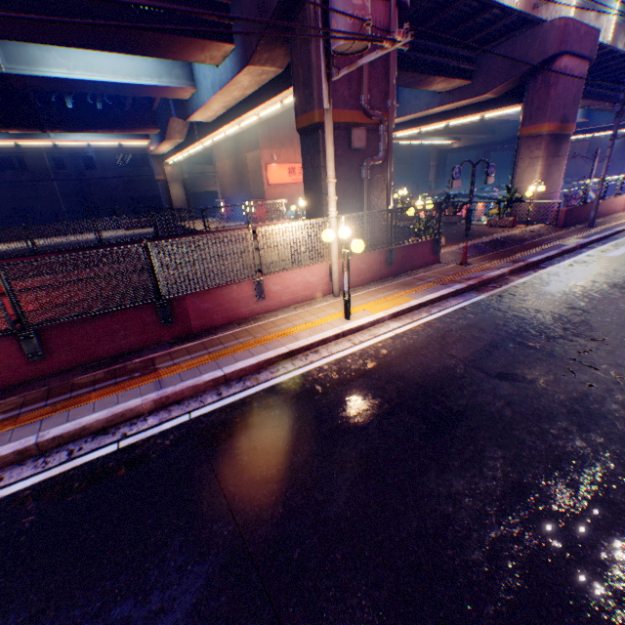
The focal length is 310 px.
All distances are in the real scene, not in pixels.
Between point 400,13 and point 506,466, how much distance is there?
1275 centimetres

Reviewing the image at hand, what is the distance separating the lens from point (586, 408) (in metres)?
4.58

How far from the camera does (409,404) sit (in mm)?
4934

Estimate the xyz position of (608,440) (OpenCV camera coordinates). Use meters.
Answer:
(3.82, 1.65, 4.02)

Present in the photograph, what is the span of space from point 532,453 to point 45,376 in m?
8.23

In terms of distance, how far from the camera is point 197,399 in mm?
5418

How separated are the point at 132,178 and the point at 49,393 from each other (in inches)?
1763

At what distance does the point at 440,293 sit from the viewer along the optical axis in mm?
8859

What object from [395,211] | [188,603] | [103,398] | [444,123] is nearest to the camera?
[188,603]

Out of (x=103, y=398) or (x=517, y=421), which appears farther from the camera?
(x=103, y=398)

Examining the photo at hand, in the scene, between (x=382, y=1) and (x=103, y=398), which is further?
(x=382, y=1)

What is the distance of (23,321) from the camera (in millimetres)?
5625

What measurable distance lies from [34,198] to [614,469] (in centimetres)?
5166

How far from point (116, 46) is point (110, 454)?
13.0 m

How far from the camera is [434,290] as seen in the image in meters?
9.12

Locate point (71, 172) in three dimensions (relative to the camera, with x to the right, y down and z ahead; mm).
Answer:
(-30283, -17629, 39312)

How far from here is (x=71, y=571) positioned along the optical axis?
10.00ft

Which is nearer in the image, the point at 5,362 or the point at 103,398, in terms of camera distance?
the point at 103,398

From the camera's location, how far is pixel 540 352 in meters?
6.07

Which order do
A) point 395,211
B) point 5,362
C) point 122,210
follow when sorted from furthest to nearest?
1. point 122,210
2. point 395,211
3. point 5,362

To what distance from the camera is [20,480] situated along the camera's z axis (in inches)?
161

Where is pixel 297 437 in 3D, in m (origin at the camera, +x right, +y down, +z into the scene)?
(-0.22, 1.79, 4.45)

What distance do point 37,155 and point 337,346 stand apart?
4717 cm
